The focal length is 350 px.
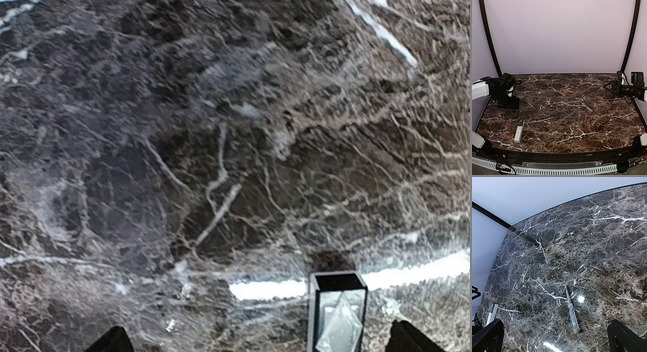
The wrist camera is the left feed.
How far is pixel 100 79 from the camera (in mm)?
187

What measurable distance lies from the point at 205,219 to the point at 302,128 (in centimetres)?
7.3

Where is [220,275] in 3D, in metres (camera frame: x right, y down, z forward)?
(-0.009, 0.058, 0.198)

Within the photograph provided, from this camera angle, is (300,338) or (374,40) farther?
(300,338)

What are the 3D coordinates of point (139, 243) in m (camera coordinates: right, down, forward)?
(-0.057, 0.040, 0.199)

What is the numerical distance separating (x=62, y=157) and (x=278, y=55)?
0.14 metres

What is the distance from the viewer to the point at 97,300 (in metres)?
0.21

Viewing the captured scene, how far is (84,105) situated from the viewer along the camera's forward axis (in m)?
0.19

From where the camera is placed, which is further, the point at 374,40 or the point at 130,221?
the point at 130,221

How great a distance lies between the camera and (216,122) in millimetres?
186

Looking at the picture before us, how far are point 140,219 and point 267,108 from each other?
9.6 centimetres

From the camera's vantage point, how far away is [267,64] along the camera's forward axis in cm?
17.9

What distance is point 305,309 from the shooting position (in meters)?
0.20

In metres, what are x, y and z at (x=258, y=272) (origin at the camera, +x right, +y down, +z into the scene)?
(0.013, 0.056, 0.196)

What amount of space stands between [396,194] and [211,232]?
0.11 m

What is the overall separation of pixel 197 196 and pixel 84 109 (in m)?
0.08

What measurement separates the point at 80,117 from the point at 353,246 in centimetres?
17.5

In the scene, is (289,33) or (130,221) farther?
(130,221)

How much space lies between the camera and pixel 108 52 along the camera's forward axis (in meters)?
0.18

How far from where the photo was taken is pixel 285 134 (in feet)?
0.60

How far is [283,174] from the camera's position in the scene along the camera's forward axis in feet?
0.61
